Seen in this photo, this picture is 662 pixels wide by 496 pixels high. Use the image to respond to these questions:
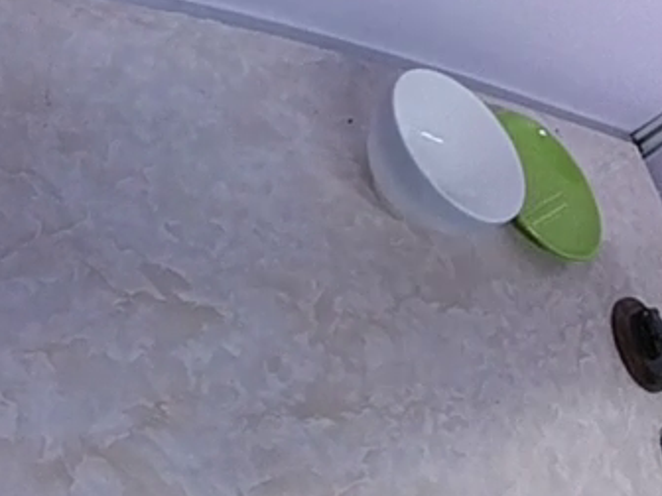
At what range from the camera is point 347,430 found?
371 millimetres

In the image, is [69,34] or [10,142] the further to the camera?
[69,34]

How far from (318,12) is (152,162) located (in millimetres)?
227

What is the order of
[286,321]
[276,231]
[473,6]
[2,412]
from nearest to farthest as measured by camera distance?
[2,412] → [286,321] → [276,231] → [473,6]

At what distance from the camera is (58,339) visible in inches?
11.84

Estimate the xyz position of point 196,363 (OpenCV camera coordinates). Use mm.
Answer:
(-67, 57, 337)

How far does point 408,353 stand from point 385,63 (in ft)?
0.838

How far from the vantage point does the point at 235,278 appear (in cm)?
37.6

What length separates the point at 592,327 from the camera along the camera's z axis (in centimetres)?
56.2

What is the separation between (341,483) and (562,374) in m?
0.233

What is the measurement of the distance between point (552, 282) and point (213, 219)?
0.305 meters

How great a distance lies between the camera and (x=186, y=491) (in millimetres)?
302

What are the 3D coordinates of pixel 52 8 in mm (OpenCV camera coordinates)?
(-170, -148, 387)

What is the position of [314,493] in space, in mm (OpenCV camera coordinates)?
(-8, 125, 341)

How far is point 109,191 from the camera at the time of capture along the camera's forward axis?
0.354 m

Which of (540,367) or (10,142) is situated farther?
(540,367)

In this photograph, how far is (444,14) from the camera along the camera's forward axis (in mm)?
572

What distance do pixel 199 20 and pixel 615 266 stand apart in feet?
1.454

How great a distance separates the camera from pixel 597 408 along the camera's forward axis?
517mm

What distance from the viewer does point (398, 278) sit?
1.475 feet

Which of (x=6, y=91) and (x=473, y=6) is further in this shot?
(x=473, y=6)

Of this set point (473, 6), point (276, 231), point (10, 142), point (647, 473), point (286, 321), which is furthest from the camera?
point (473, 6)

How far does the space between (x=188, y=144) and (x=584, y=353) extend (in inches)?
13.87
